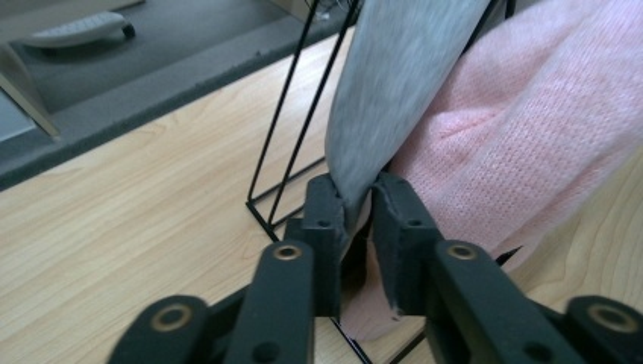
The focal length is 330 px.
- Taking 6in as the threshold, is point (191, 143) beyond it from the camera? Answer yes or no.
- Yes.
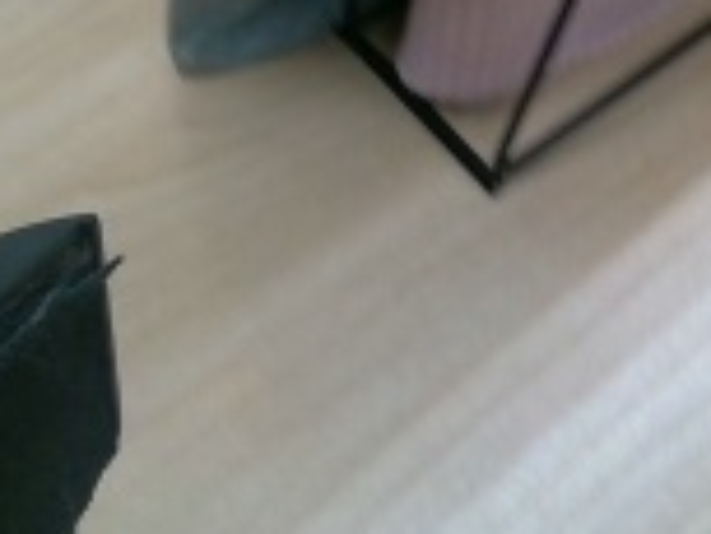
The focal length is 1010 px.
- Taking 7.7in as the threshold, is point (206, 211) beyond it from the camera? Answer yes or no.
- Yes.
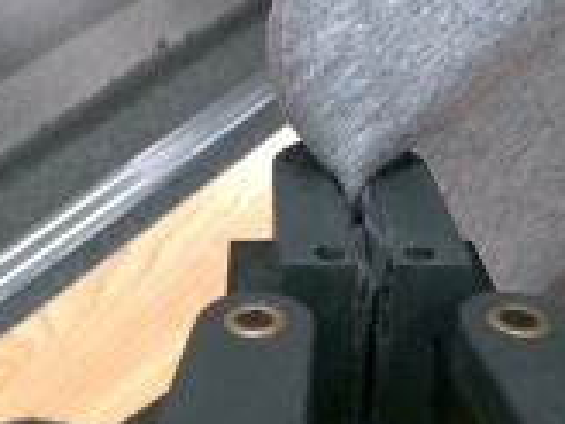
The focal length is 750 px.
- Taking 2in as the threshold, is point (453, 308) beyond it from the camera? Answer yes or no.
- Yes.
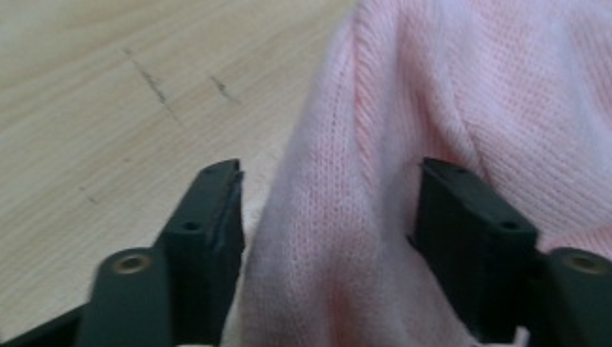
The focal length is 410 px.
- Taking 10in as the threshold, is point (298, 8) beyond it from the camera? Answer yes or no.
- No.
